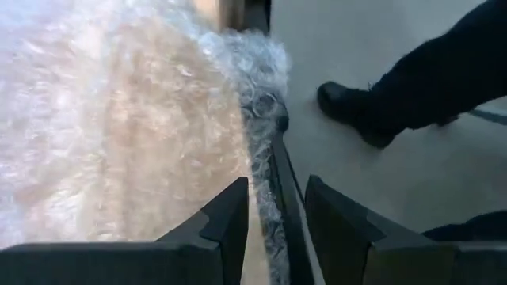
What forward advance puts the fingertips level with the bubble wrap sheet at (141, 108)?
5.2 centimeters
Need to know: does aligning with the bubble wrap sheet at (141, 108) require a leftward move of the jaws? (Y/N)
Y
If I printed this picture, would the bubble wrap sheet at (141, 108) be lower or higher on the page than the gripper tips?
higher
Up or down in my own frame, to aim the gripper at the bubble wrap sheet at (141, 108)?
up
